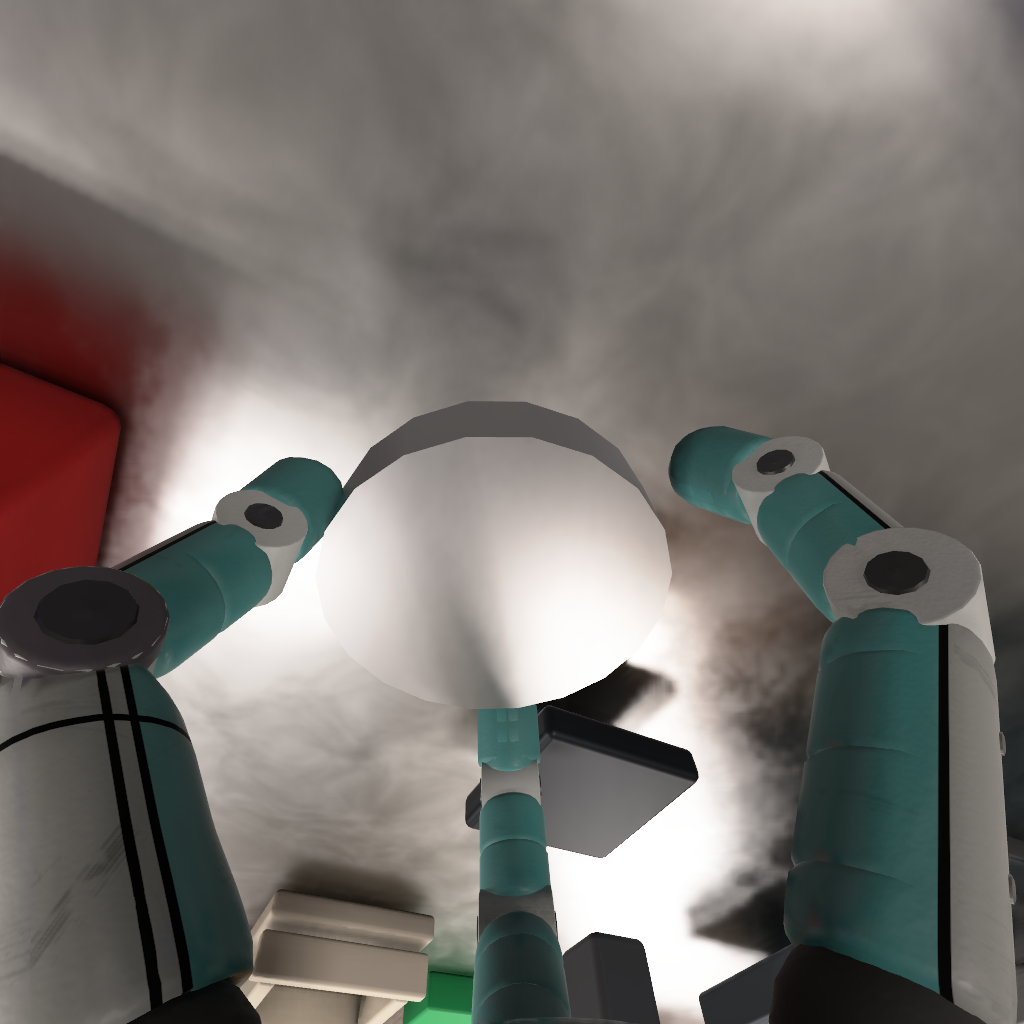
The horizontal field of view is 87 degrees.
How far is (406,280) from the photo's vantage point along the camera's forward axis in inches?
7.50

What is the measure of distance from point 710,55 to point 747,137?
2.6 cm

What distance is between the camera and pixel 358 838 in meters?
0.391

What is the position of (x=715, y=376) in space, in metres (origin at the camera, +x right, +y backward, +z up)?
(0.081, -0.215, 0.054)

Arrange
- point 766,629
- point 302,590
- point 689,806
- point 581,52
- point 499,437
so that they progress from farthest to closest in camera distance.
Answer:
point 689,806
point 766,629
point 302,590
point 581,52
point 499,437

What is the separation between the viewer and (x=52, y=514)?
18.5 centimetres

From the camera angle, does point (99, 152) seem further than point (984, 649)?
Yes

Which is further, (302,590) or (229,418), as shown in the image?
(302,590)

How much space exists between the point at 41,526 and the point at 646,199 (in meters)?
0.230

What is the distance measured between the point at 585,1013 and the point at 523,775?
0.178 meters

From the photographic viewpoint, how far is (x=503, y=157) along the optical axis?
17.2 cm

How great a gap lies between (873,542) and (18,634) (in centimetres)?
9.3

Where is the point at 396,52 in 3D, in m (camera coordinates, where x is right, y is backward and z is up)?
(-0.034, -0.157, 0.133)

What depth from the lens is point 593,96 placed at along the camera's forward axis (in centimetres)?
16.5

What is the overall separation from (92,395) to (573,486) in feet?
0.685

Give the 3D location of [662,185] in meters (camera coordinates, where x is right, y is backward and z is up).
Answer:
(0.050, -0.178, 0.107)

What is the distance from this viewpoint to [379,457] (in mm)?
98

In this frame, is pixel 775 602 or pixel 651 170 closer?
pixel 651 170

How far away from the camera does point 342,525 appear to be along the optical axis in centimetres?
9.7

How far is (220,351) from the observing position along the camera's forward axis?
0.201 m

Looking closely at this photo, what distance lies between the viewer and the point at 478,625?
0.368 ft

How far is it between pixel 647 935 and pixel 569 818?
30.7 cm

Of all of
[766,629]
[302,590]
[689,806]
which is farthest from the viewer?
[689,806]
